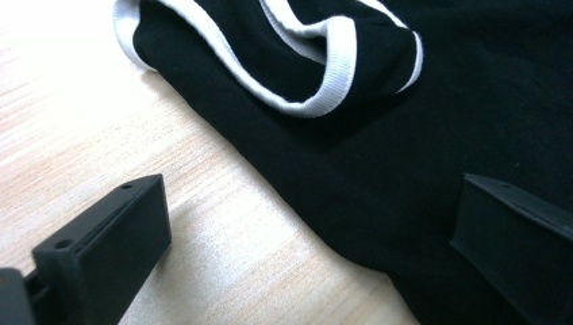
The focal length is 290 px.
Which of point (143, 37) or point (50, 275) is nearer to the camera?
point (50, 275)

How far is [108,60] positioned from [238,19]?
2.99 inches

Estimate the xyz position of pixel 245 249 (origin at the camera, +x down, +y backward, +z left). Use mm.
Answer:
(31, -104, 15)

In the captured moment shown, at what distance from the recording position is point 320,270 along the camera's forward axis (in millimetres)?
101

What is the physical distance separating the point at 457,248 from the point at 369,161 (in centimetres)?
3.6

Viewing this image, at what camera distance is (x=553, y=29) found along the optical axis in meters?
0.133

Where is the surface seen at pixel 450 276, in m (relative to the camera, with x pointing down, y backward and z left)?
(0.033, -0.083, -0.047)

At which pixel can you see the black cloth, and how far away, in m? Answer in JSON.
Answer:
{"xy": [419, 148], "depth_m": 0.102}

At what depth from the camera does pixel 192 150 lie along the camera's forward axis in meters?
0.121

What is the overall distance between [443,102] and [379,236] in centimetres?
6.1

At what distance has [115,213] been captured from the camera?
6.5 centimetres

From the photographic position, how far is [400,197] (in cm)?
9.4

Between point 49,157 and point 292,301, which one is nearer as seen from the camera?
point 292,301

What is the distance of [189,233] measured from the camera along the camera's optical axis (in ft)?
0.347

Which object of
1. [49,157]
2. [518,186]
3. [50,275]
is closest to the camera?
[50,275]

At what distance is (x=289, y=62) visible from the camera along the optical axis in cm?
10.7

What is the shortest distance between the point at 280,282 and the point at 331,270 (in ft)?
0.059

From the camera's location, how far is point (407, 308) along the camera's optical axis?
84mm
